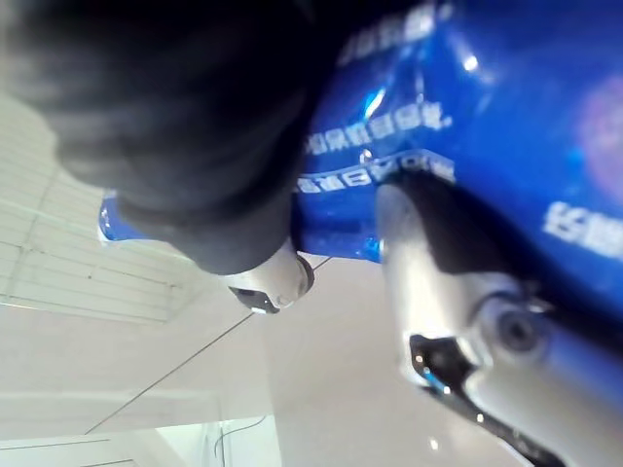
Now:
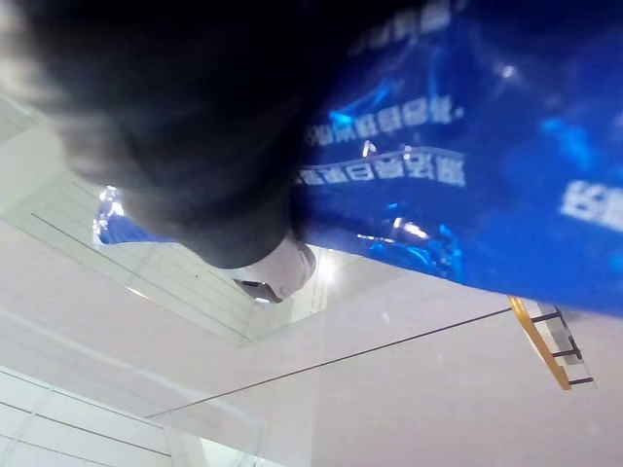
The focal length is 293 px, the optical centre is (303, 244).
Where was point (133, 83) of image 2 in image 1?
on the gripper
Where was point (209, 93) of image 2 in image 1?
on the gripper
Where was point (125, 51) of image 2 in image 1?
on the gripper
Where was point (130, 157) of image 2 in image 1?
on the gripper
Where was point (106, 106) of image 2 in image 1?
on the gripper
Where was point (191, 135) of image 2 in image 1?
on the gripper
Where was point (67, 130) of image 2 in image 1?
on the gripper
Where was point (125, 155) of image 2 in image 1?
on the gripper
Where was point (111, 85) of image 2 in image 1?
on the gripper
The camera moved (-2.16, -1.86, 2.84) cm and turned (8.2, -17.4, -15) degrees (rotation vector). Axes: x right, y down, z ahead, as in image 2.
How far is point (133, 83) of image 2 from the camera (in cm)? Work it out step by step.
Match in image 1: it moves with the camera, so can't triangulate
Depth by eye: about 6.8 cm
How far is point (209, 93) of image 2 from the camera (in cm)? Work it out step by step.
Match in image 1: it moves with the camera, so can't triangulate
Depth by eye: about 7.5 cm
